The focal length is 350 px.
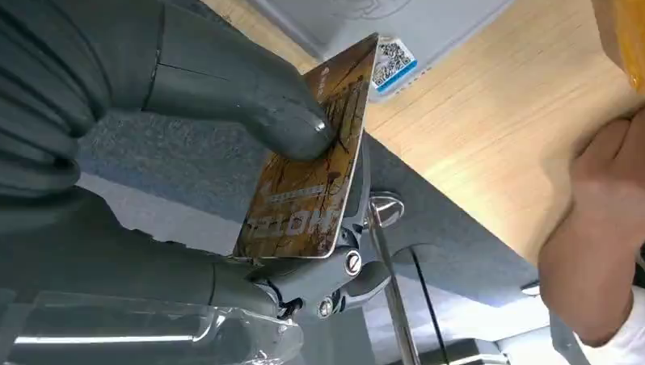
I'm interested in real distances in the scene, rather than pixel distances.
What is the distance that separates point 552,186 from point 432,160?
0.14m

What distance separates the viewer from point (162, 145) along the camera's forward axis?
4.062 feet

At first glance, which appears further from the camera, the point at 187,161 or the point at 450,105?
the point at 187,161

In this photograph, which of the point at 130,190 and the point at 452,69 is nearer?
the point at 452,69

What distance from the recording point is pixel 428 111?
22.7cm

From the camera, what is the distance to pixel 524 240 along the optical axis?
41.1 cm

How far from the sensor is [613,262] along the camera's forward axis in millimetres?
340

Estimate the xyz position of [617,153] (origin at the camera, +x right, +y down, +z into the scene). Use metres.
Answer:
(0.222, -0.022, 0.264)

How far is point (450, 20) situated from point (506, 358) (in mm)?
5301

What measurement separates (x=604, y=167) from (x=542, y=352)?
16.330 feet

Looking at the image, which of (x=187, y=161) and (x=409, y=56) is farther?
(x=187, y=161)

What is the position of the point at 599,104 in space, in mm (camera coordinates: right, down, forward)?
(196, -55, 249)

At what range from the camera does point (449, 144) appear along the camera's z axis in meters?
0.26

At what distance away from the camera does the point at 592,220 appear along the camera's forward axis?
30.8 cm

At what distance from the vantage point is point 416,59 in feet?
0.56

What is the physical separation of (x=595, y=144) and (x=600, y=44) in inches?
3.78

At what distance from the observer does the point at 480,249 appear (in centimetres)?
226.1
